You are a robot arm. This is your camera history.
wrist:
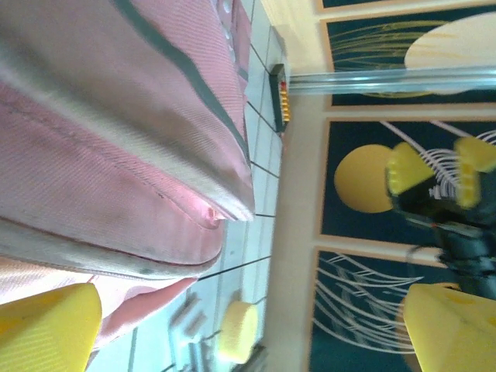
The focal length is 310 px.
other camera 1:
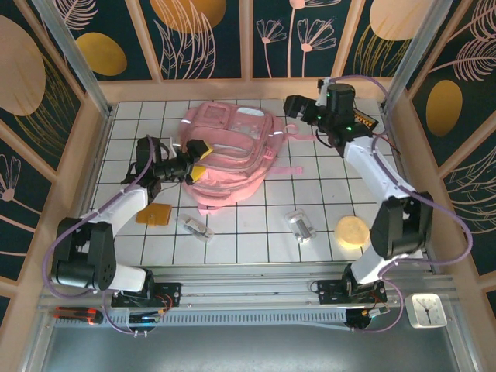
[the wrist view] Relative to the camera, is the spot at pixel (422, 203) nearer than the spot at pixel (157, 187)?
Nope.

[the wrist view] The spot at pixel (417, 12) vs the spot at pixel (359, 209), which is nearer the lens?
The spot at pixel (417, 12).

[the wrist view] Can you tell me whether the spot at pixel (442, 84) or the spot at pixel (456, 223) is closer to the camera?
The spot at pixel (456, 223).

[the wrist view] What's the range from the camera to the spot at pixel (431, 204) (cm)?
36.5 cm.

